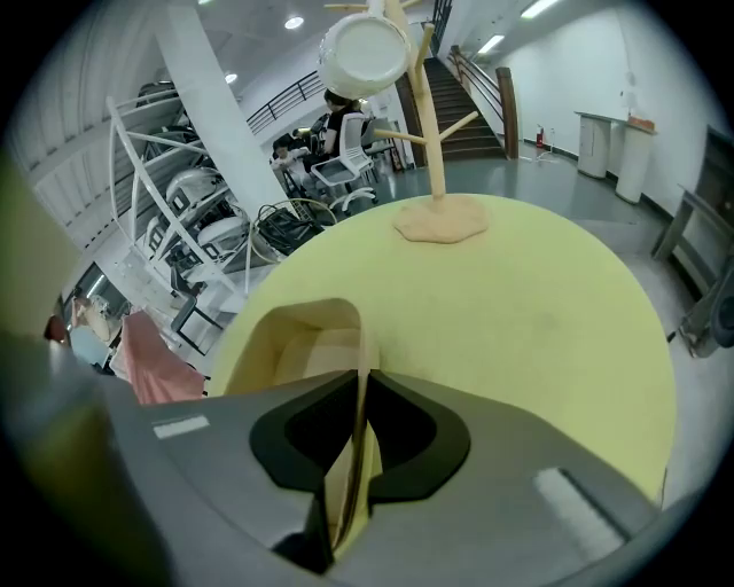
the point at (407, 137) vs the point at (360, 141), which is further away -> the point at (360, 141)
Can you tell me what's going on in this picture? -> A gripper reaches over a round yellow-green table with a beige open container and a wooden stand that has a white cup hanging on it, in a large indoor room with stairs in the background.
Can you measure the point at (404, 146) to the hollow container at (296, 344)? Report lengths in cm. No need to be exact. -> 274 cm
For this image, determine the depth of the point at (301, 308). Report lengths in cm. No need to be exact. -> 15 cm
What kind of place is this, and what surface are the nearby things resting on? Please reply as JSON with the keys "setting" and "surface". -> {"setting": "large indoor room with a staircase and shelving", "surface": "round yellow-green tabletop"}
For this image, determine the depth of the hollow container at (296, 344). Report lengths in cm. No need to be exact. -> 17 cm
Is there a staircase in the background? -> Yes, there is.
